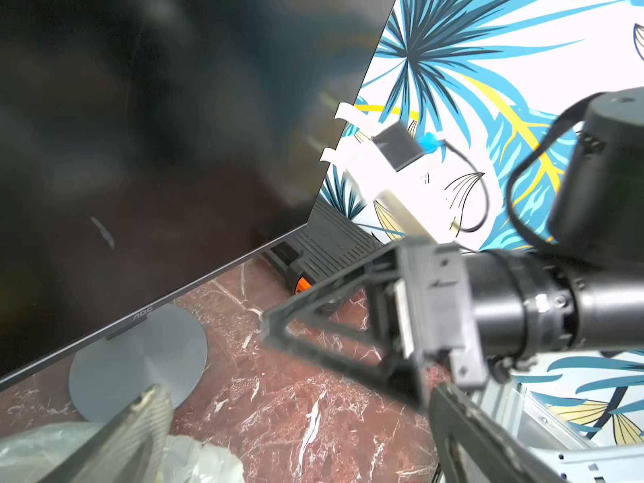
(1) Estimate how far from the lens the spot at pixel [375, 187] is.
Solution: 7.2 in
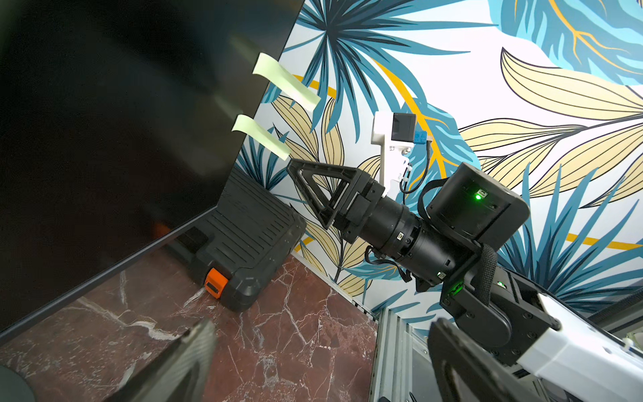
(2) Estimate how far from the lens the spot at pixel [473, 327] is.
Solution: 8.3 in
